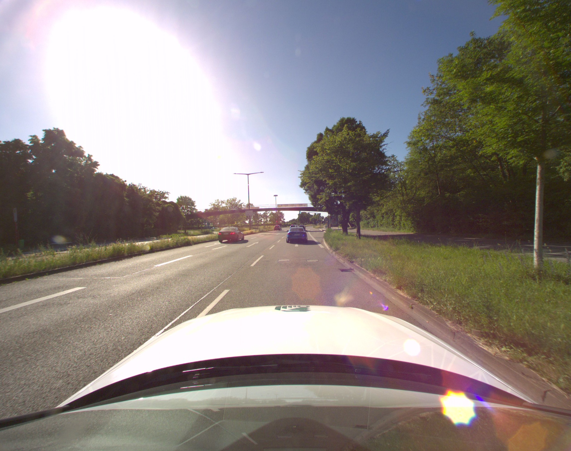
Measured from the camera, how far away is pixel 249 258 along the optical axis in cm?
1048

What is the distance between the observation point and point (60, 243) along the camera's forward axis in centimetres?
2584

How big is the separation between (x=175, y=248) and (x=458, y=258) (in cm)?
1624

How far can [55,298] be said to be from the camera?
4.84 metres

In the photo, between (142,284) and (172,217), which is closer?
(142,284)

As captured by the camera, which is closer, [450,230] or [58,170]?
[450,230]

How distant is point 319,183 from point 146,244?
49.6 feet

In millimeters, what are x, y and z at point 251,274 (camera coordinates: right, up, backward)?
(-1245, -1603, -6968)

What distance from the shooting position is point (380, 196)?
24356mm

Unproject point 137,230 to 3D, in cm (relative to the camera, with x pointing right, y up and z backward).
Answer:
(-2698, -108, -3797)

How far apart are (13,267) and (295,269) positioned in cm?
875

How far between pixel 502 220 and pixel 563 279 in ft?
39.4

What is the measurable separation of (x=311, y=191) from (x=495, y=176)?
51.5 feet

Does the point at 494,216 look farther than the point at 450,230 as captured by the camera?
No

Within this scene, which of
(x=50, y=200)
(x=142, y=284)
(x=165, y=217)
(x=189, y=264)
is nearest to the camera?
(x=142, y=284)

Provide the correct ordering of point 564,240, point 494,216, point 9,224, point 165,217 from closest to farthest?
point 564,240 < point 494,216 < point 9,224 < point 165,217

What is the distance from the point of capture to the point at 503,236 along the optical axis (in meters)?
12.7

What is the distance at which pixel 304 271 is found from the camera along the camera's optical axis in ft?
24.3

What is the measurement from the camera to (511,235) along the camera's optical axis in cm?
1283

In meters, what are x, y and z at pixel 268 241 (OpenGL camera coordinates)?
(-2.15, -1.74, -21.93)

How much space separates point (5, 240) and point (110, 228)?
11.8 meters

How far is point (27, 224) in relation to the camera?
2262 centimetres

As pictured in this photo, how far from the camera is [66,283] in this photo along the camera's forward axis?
621cm
